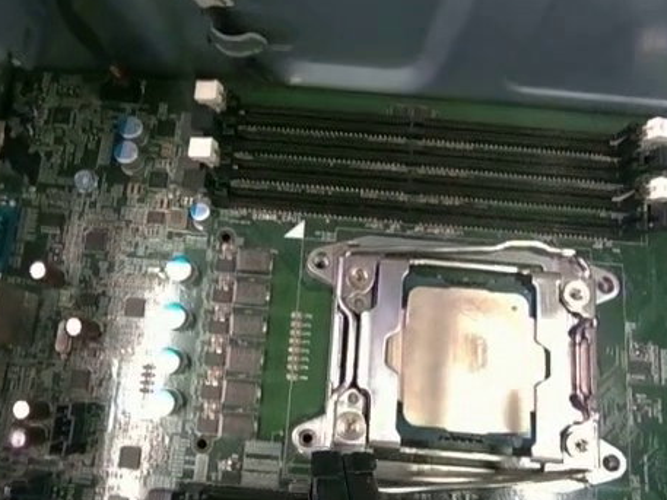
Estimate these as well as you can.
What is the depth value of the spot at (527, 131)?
The spot at (527, 131) sits about 20.4 centimeters away.
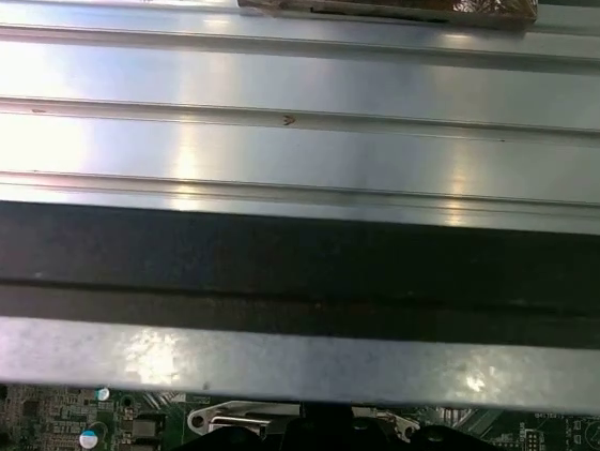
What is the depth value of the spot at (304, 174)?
The spot at (304, 174) sits about 22.4 centimeters away.
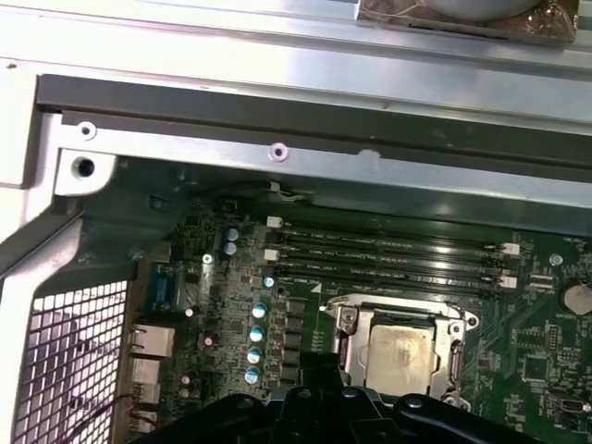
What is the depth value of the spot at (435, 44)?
The spot at (435, 44) sits about 27.1 centimeters away.
